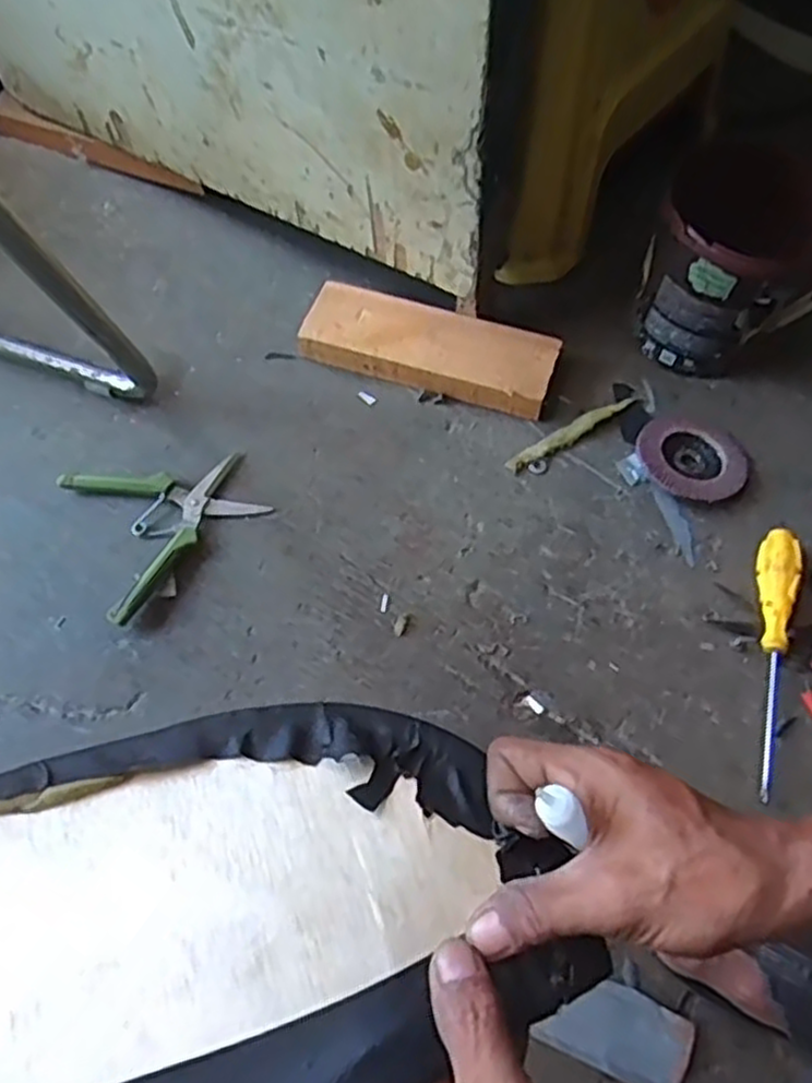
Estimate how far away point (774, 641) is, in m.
0.606
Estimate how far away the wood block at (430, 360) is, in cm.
75.4
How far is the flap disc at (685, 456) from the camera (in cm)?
70.6
